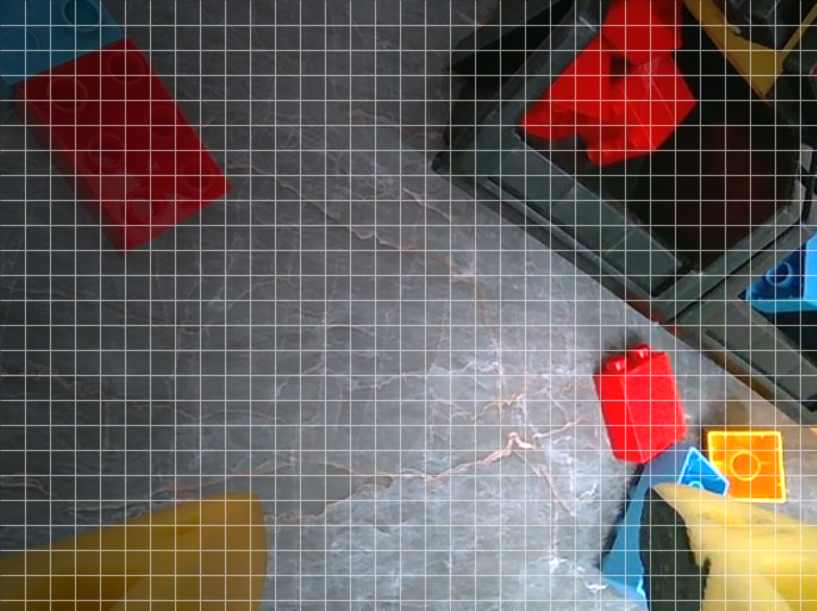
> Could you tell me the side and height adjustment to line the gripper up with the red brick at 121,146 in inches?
Correction is 3.3 inches to the left and 1.0 inches up.
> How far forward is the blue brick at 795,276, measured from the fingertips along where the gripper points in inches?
It's 9.3 inches.
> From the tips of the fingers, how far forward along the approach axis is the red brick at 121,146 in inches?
Looks like 3.9 inches.
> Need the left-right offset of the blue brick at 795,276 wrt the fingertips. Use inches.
My estimate is 6.8 inches to the right.
